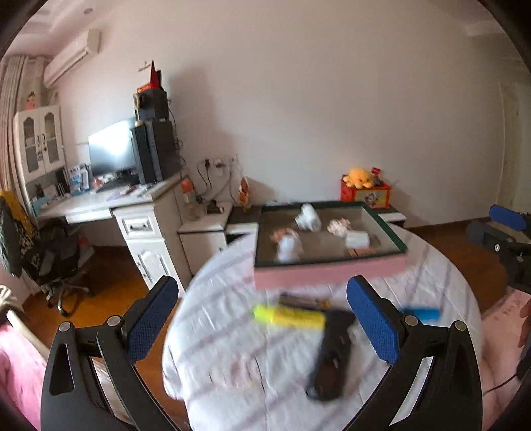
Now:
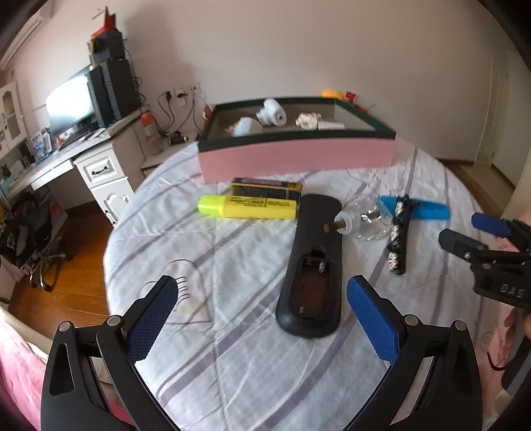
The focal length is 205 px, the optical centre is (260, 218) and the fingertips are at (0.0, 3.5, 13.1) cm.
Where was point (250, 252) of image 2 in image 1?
[291, 351]
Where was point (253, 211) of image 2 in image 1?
[294, 322]
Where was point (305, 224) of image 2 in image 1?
[329, 333]
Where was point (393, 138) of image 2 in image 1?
[405, 254]
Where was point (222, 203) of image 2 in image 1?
[272, 314]
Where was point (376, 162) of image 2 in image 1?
[389, 273]
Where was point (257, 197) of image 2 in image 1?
[297, 311]
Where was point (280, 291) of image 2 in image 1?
[309, 377]
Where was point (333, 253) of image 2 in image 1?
[343, 353]
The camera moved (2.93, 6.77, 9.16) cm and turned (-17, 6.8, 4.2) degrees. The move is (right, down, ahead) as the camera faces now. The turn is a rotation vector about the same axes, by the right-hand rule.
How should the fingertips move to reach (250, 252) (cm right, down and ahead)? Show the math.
Match in image 1: (291, 351)
Lens distortion: too large to triangulate
Depth by eye ≈ 17.3 cm
Right of the camera = (x - centre x) * depth / focal length = (250 - 260) * 17.3 / 205 = -0.8 cm
Down from the camera = (y - centre y) * depth / focal length = (252 - 218) * 17.3 / 205 = 2.9 cm
From the fingertips = (right, down, depth) - fingertips = (-0.8, 2.9, 17.3) - (0.0, 3.5, 13.1) = (-0.8, -0.6, 4.2) cm
Is that point where the fingertips would close? no
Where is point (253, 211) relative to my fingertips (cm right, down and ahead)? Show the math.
Match in image 1: (294, 322)
Lens distortion: too large to triangulate
Depth by eye ≈ 19.8 cm
Right of the camera = (x - centre x) * depth / focal length = (253 - 260) * 19.8 / 205 = -0.7 cm
Down from the camera = (y - centre y) * depth / focal length = (211 - 218) * 19.8 / 205 = -0.7 cm
From the fingertips = (right, down, depth) - fingertips = (-0.7, -0.7, 19.8) - (0.0, 3.5, 13.1) = (-0.7, -4.2, 6.7) cm
Is that point where the fingertips would close? no
